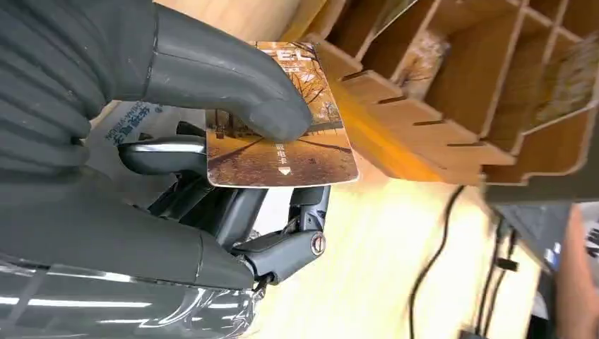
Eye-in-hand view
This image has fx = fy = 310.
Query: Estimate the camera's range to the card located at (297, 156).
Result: 4.7 inches
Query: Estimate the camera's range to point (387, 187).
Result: 11.4 inches
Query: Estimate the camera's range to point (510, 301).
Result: 16.9 inches
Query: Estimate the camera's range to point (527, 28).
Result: 8.3 inches
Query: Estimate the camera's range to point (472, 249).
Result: 14.8 inches
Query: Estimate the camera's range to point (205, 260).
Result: 3.4 inches
